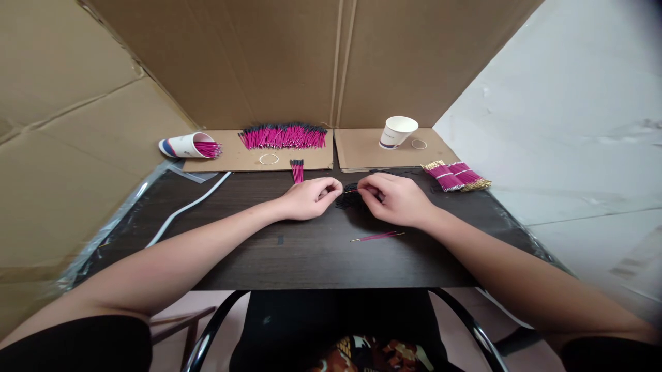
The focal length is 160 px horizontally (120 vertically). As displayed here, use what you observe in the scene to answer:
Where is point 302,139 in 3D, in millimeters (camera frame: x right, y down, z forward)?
(-60, -168, 436)

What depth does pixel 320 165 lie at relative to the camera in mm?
405

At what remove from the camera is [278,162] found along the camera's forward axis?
407 mm

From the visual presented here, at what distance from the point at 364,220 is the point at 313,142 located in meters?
0.294

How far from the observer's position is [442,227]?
0.244 metres

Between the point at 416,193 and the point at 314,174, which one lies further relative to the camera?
the point at 314,174

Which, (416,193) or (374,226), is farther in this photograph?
(374,226)

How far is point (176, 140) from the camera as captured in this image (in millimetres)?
361

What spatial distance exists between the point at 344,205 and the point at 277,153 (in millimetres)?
246

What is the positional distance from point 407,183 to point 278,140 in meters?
0.345

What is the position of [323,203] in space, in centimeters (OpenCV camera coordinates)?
(-0.2, 3.8, 29.3)

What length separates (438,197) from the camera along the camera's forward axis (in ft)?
1.209

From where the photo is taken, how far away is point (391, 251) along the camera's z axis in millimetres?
291

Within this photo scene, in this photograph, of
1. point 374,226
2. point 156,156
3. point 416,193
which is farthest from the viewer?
point 156,156

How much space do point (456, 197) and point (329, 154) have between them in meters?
0.327

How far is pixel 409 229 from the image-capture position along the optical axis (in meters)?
0.317

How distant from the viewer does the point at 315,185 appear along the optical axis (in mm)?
293

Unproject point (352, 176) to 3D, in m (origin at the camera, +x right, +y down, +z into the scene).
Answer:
(0.069, -0.035, 0.403)

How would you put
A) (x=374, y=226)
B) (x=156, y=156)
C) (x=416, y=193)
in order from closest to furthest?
(x=416, y=193) → (x=374, y=226) → (x=156, y=156)

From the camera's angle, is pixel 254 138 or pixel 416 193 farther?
pixel 254 138

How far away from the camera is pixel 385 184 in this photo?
255 millimetres

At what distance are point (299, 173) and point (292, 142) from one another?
0.123m

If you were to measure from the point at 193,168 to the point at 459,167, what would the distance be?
0.639 m
